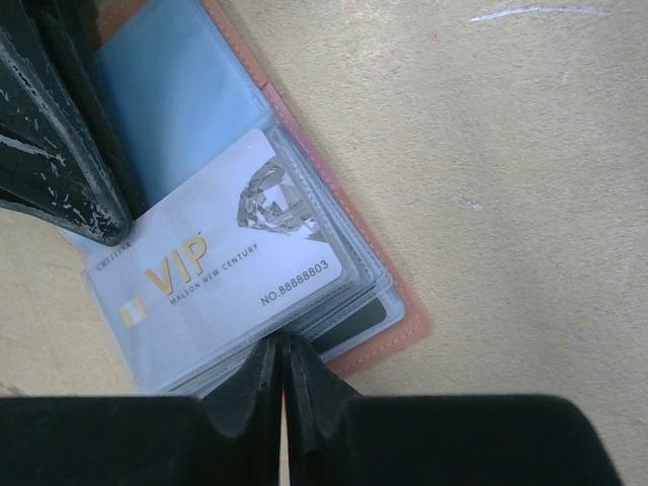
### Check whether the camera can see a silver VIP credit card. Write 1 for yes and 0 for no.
1

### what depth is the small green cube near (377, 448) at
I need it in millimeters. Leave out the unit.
Not in view

